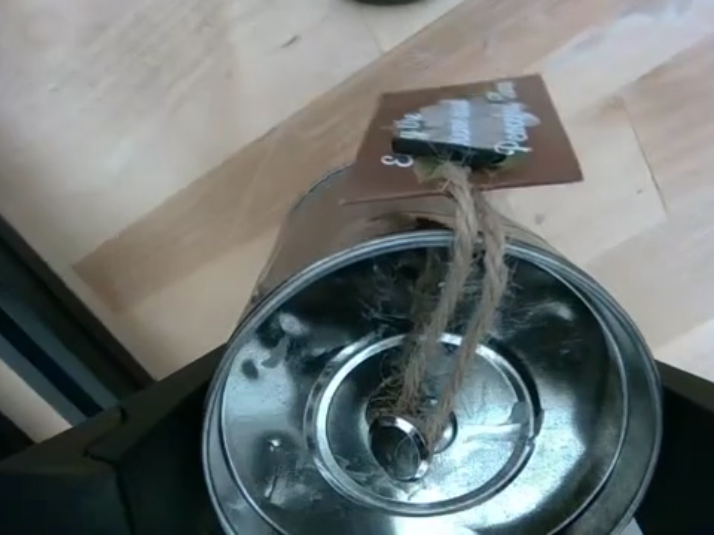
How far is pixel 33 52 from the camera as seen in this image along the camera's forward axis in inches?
5.15

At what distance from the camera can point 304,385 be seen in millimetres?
74

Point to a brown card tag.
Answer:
[478, 134]

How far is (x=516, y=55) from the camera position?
0.14 metres

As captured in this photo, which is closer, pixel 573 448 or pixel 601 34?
pixel 573 448

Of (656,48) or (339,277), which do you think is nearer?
(339,277)

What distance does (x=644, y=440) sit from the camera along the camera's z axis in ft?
0.24

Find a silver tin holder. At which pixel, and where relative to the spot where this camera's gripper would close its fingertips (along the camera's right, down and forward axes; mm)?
(432,394), offset (0, -1, -38)

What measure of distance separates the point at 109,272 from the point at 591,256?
15.8cm

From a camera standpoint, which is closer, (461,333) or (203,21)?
(461,333)

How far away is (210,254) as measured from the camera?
0.15 m

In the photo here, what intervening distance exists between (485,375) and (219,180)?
10.3 cm

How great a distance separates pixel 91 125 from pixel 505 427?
13.4 centimetres

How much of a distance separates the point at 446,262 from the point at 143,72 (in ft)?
0.36

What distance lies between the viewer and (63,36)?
13.0 centimetres

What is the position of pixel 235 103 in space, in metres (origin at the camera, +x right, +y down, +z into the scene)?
(-0.035, -0.047, 0.138)

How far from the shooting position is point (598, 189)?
6.00 inches

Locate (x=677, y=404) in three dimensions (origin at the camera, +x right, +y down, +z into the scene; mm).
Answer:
(49, 21, 73)

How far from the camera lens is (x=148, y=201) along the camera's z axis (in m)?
0.15
